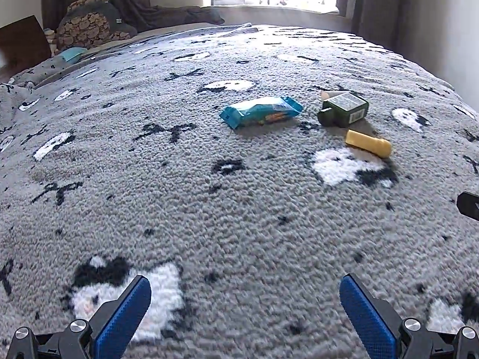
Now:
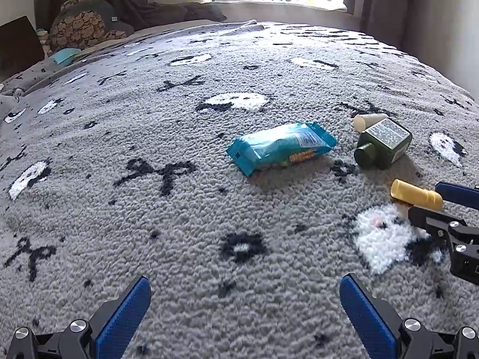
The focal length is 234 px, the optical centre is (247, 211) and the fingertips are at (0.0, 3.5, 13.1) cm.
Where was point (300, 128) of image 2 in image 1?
[275, 99]
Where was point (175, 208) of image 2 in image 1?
[181, 148]
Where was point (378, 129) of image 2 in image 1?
[338, 99]
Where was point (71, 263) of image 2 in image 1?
[96, 188]
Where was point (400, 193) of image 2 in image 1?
[352, 139]
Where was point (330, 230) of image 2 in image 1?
[292, 158]
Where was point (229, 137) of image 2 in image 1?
[222, 108]
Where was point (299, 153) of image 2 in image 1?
[272, 114]
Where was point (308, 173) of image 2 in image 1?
[279, 128]
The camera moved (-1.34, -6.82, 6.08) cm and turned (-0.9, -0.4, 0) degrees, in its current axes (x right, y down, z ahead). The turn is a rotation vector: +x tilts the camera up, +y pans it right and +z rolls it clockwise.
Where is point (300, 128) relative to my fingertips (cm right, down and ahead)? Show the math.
Same point in image 1: (275, 99)
Lens distortion: too large to triangulate
Depth by eye ≈ 20.7 cm
Right of the camera ≈ 5.1 cm
Down from the camera ≈ -7.8 cm
From the fingertips = (right, down, depth) - fingertips = (5.1, -7.8, 20.7) - (0.0, 3.5, 13.1) = (5.1, -11.3, 7.6) cm
Would the fingertips close on that exact spot? no
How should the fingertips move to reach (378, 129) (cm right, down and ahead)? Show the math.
Same point in image 1: (338, 99)
Lens distortion: too large to triangulate
Depth by eye ≈ 20.4 cm
Right of the camera ≈ 13.7 cm
Down from the camera ≈ -8.5 cm
From the fingertips = (right, down, depth) - fingertips = (13.7, -8.5, 20.4) - (0.0, 3.5, 13.1) = (13.7, -12.0, 7.3) cm
Would the fingertips close on that exact spot? no
